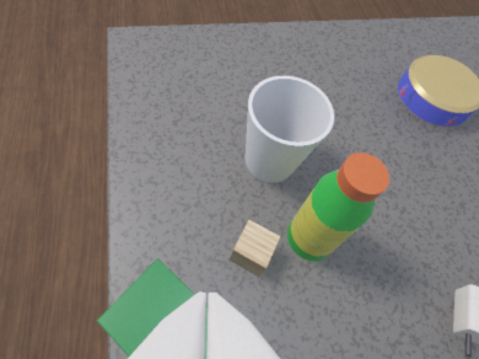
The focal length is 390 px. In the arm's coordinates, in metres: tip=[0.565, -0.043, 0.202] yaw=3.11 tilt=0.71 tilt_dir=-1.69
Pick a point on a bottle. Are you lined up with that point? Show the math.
Bottle: pixel (337, 207)
Going straight down, the gripper lands at: (193, 336)
Error right in the image ≈ 0.093 m
Error up in the image ≈ 0.076 m
Image right, in the arm's axes = (cos(yaw), sin(yaw)) = (cos(3.11), sin(3.11)) = (-1.000, 0.032)
Image up, in the arm's axes = (-sin(yaw), cos(yaw)) = (-0.032, -1.000)
Move = error right × image right + error up × image up = 0.093 × (-1.000, 0.032) + 0.076 × (-0.032, -1.000) = (-0.095, -0.073) m
New position = tip + move = (0.565, -0.043) + (-0.095, -0.073) = (0.470, -0.116) m
Distance to move = √((-0.095)² + (-0.073)²) = 0.120 m
Lined up (within 0.02 m)? 0.120 ≥ 0.02, so no
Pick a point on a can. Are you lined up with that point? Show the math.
Can: pixel (440, 90)
Going straight down, the gripper lands at: (193, 336)
Error right in the image ≈ 0.260 m
Error up in the image ≈ 0.246 m
Image right, in the arm's axes = (cos(yaw), sin(yaw)) = (cos(3.11), sin(3.11)) = (-1.000, 0.032)
Image up, in the arm's axes = (-sin(yaw), cos(yaw)) = (-0.032, -1.000)
Move = error right × image right + error up × image up = 0.260 × (-1.000, 0.032) + 0.246 × (-0.032, -1.000) = (-0.268, -0.238) m
New position = tip + move = (0.565, -0.043) + (-0.268, -0.238) = (0.297, -0.281) m
Distance to move = √((-0.268)² + (-0.238)²) = 0.358 m
Lined up (within 0.02 m)? 0.358 ≥ 0.02, so no
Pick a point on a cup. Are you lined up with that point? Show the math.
Cup: pixel (285, 119)
Going straight down, the gripper lands at: (193, 336)
Error right in the image ≈ 0.082 m
Error up in the image ≈ 0.192 m
Image right, in the arm's axes = (cos(yaw), sin(yaw)) = (cos(3.11), sin(3.11)) = (-1.000, 0.032)
Image up, in the arm's axes = (-sin(yaw), cos(yaw)) = (-0.032, -1.000)
Move = error right × image right + error up × image up = 0.082 × (-1.000, 0.032) + 0.192 × (-0.032, -1.000) = (-0.088, -0.189) m
New position = tip + move = (0.565, -0.043) + (-0.088, -0.189) = (0.477, -0.232) m
Distance to move = √((-0.088)² + (-0.189)²) = 0.208 m
Lined up (within 0.02 m)? 0.208 ≥ 0.02, so no
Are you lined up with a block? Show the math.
Block: pixel (254, 248)
Going straight down, the gripper lands at: (193, 336)
Error right in the image ≈ 0.048 m
Error up in the image ≈ 0.067 m
Image right, in the arm's axes = (cos(yaw), sin(yaw)) = (cos(3.11), sin(3.11)) = (-1.000, 0.032)
Image up, in the arm's axes = (-sin(yaw), cos(yaw)) = (-0.032, -1.000)
Move = error right × image right + error up × image up = 0.048 × (-1.000, 0.032) + 0.067 × (-0.032, -1.000) = (-0.050, -0.065) m
New position = tip + move = (0.565, -0.043) + (-0.050, -0.065) = (0.515, -0.108) m
Distance to move = √((-0.050)² + (-0.065)²) = 0.082 m
Lined up (within 0.02 m)? 0.082 ≥ 0.02, so no
